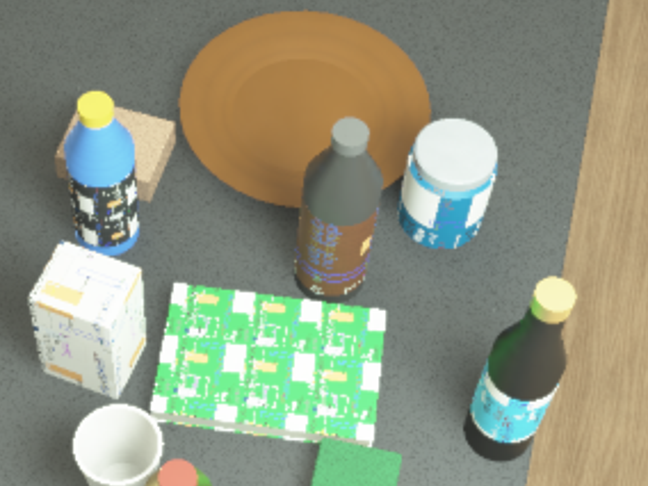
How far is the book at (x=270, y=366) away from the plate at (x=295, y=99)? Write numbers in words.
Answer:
thirty-two centimetres
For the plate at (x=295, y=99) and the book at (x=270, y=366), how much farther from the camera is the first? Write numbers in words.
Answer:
nineteen centimetres
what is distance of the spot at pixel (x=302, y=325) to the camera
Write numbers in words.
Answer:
one hundred twenty-seven centimetres
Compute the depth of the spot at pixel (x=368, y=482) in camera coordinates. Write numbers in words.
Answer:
one hundred eighteen centimetres
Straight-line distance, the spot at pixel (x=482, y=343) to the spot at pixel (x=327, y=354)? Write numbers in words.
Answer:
fifteen centimetres
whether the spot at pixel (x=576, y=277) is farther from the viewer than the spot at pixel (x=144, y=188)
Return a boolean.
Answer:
true
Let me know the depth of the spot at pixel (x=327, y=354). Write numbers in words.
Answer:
one hundred twenty-five centimetres
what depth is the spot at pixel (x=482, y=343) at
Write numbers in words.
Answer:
one hundred thirty centimetres
